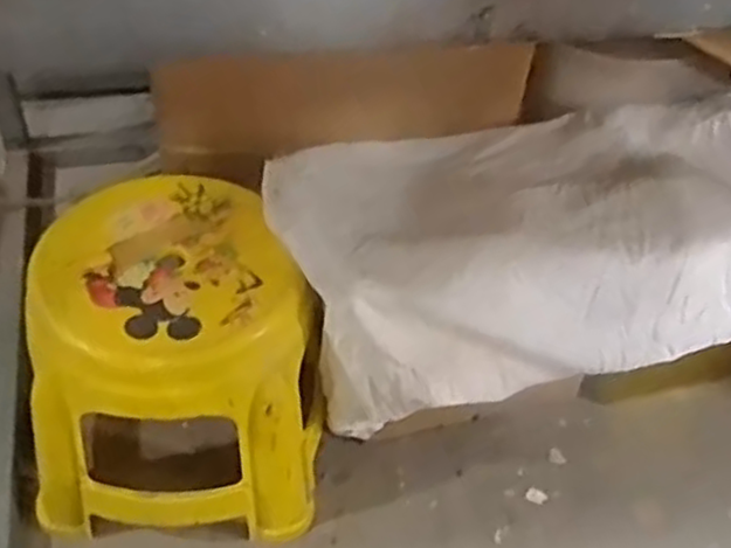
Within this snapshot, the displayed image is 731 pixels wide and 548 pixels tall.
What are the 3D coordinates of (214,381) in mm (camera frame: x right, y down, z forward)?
(-144, 103, 788)

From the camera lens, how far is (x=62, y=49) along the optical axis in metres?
0.245

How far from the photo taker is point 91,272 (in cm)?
81.5

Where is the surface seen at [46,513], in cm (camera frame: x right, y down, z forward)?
(-35.9, 27.0, 92.7)

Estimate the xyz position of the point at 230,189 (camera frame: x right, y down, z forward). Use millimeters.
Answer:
(-150, -94, 921)

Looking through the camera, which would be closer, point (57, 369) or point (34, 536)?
point (57, 369)

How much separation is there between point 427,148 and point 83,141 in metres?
0.678

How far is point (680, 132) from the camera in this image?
3.482 feet

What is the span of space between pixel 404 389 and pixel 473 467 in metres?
0.242

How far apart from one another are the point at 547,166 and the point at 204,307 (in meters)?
0.476

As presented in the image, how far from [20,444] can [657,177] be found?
33.34 inches

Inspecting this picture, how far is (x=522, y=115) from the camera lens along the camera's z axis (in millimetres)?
1065

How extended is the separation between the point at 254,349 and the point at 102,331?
14.2 centimetres

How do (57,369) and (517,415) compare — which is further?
(517,415)

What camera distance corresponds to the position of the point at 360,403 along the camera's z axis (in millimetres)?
905

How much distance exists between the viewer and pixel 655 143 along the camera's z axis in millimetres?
1071

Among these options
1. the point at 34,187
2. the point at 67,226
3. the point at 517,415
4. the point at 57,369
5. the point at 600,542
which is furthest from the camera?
the point at 34,187

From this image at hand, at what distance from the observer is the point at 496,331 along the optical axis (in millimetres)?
874

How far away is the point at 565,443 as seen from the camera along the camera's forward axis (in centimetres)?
106.5

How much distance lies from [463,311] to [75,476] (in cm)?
44.7

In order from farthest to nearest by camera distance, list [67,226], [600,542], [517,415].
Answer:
[517,415], [600,542], [67,226]

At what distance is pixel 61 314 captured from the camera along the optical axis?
2.556ft

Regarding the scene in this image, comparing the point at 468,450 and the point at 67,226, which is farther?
the point at 468,450
